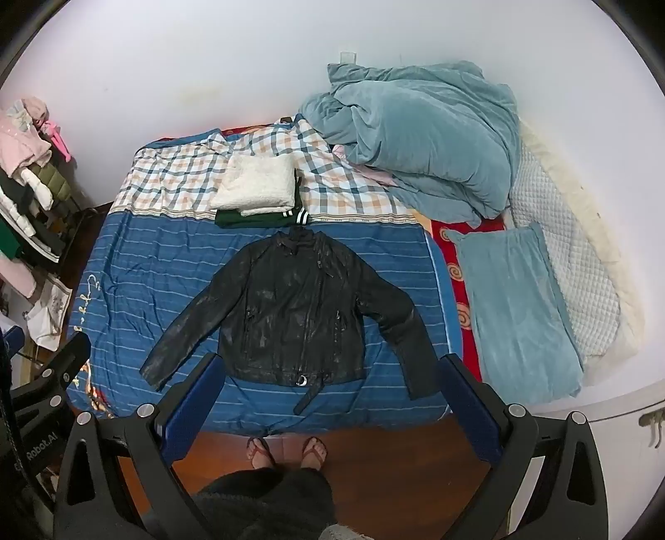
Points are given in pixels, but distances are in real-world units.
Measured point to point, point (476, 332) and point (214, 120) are 66.8 in apart.
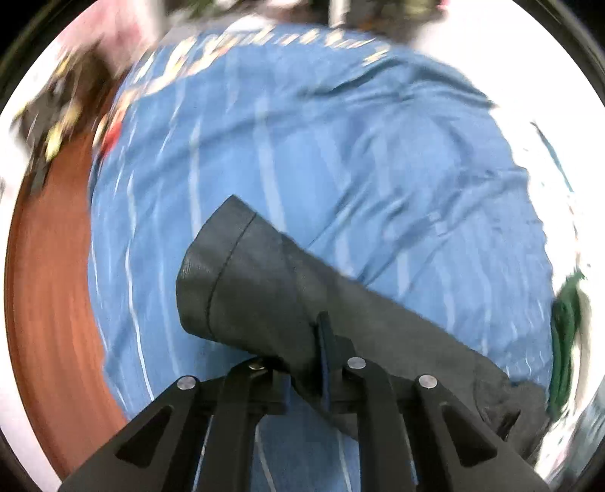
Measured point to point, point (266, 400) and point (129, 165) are 9.9 in apart.
